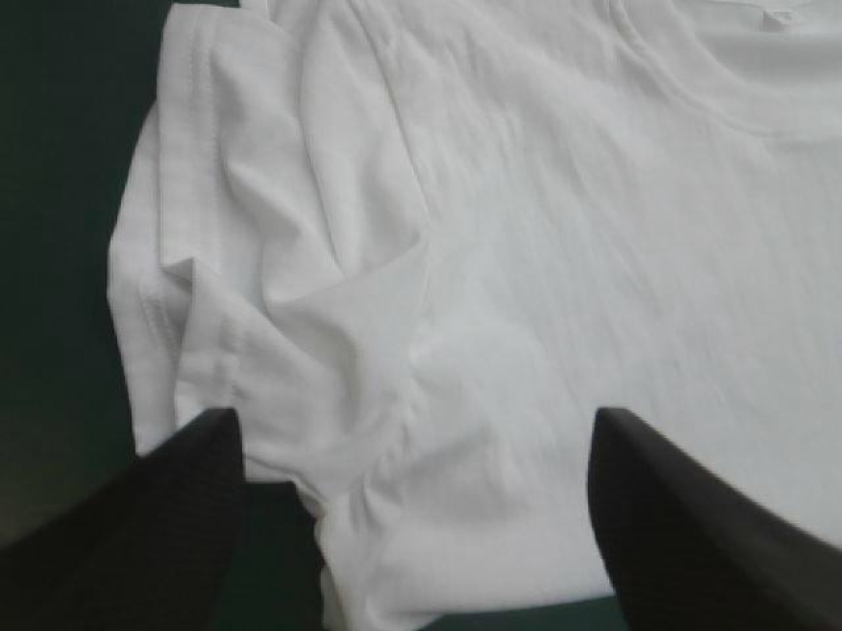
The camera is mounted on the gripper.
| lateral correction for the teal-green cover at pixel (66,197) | left |
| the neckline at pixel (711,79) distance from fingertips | 0.231 metres |
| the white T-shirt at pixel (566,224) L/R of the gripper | right |
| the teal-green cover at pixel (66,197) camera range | 0.227 metres |
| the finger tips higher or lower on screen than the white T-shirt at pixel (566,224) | lower |
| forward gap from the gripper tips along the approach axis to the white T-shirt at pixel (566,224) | 0.144 metres |
